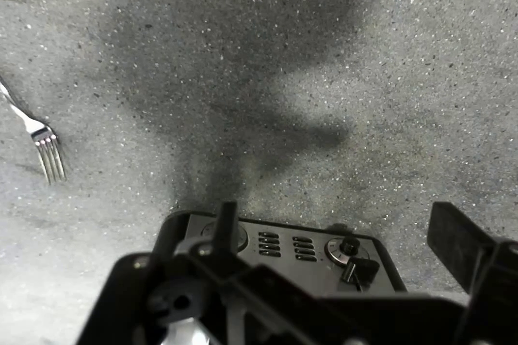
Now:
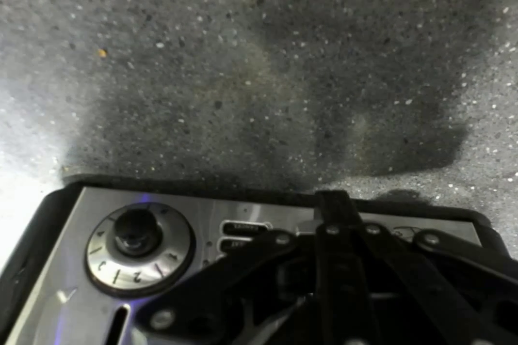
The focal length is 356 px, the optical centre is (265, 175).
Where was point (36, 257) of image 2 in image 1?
[177, 238]
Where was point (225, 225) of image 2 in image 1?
[259, 232]
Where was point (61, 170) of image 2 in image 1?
[176, 207]
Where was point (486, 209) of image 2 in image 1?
[379, 236]
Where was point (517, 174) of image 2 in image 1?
[387, 216]
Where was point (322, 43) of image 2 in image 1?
[304, 155]
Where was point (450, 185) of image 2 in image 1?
[360, 221]
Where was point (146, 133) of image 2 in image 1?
[226, 188]
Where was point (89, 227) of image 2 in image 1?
[199, 228]
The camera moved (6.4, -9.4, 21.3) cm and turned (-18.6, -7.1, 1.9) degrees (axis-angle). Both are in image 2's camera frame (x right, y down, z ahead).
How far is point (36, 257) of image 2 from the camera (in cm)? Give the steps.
Match in image 1: (177, 238)
Lens distortion: small
Without the rotation = (177, 238) rotated by (18.6, 7.1, -1.9) degrees = (223, 123)
Disparity in x = 223 - 36 = 187 px
Pixels from centre = 223 - 265 = -42 px
Depth = (focal length · move right - pixels from centre · move ahead) / disparity = (356 · 6.4 - (-42) · 21.3) / 187 = (2278.4 - (-894.6)) / 187 = 3173 / 187 = 17.0 cm
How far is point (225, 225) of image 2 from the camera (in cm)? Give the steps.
Match in image 1: (259, 232)
Lens distortion: small
Without the rotation = (259, 232) rotated by (18.6, 7.1, -1.9) degrees = (304, 115)
Disparity in y = 115 - 225 = -110 px
Pixels from centre = 115 - 175 = -60 px
Depth = (focal length · move down - pixels from centre · move ahead) / disparity = (356 · (-9.4) - (-60) · 21.3) / (-110) = (-3346.4 - (-1278)) / (-110) = -2068.4 / (-110) = 18.8 cm
